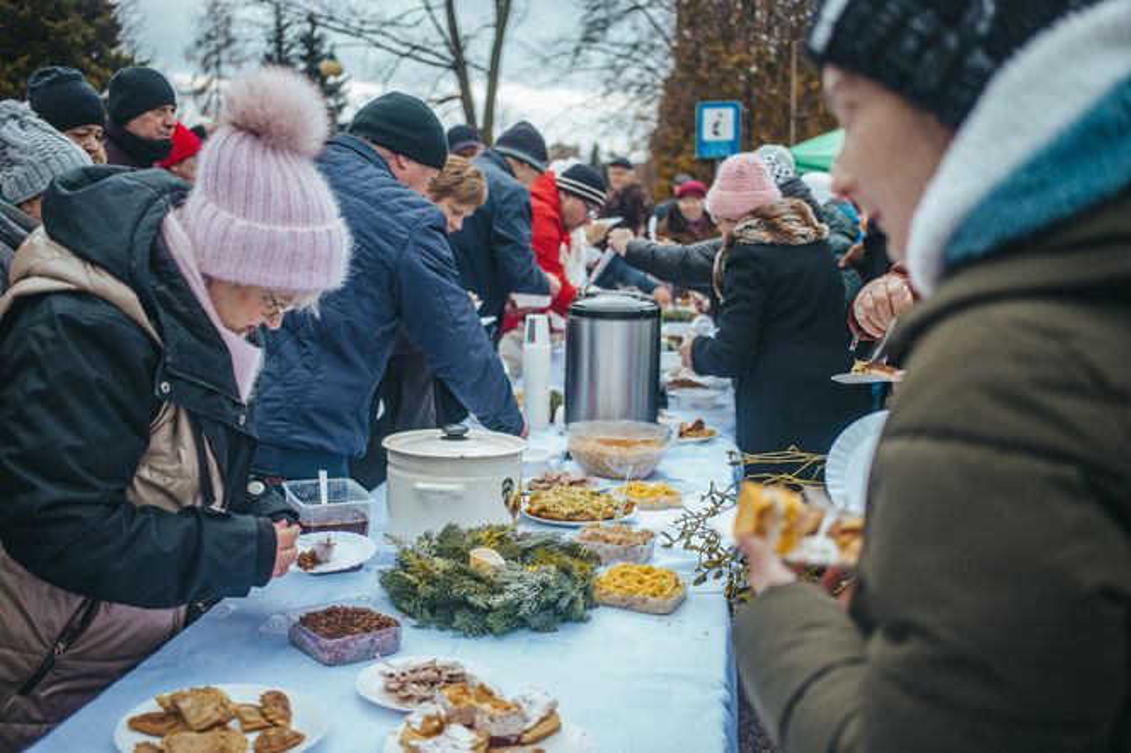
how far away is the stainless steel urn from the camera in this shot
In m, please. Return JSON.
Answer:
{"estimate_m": 3.99}
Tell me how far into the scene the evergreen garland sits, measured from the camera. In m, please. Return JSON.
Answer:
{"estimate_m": 2.59}
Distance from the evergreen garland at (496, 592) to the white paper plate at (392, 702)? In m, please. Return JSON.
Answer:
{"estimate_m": 0.36}
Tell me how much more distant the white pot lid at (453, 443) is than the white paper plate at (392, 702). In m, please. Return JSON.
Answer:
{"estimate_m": 0.70}
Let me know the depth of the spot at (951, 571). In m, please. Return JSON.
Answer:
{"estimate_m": 1.53}
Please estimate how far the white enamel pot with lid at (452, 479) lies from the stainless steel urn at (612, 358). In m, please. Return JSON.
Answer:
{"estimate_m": 1.20}
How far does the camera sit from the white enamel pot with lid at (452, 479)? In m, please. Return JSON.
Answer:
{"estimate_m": 2.86}
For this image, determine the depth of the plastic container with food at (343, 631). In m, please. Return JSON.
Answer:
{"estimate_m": 2.45}
